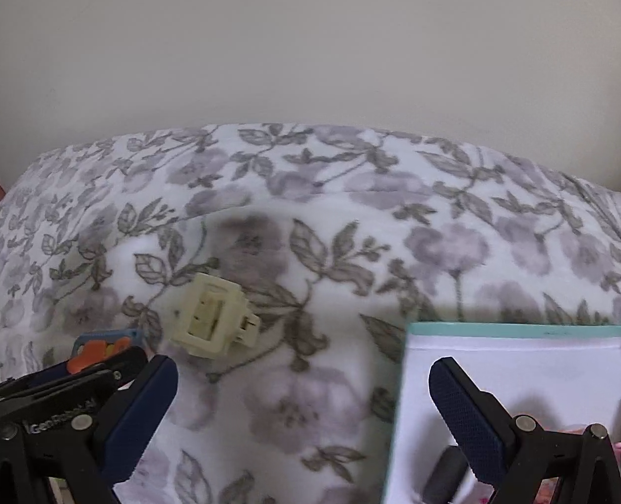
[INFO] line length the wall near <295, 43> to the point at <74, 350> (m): 0.368
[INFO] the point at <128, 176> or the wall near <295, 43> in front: wall near <295, 43>
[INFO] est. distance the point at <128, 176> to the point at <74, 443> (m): 0.382
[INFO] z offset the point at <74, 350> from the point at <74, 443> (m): 0.129
